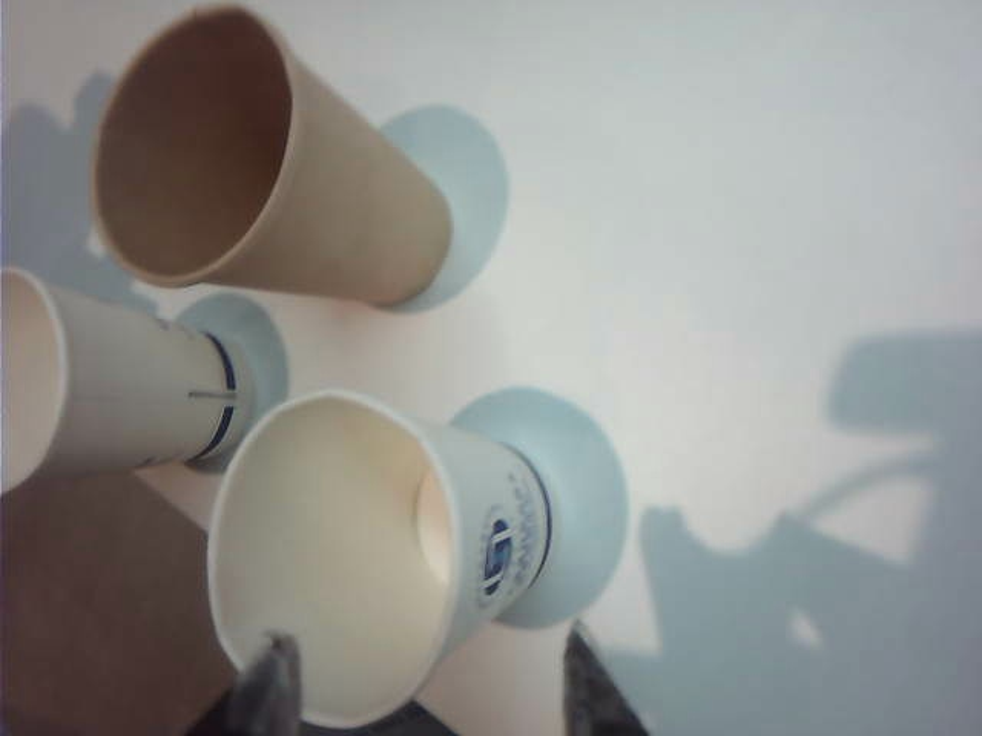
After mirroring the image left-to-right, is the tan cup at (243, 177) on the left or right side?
right
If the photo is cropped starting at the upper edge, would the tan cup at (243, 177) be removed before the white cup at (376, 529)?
yes
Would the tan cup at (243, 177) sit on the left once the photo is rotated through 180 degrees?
no
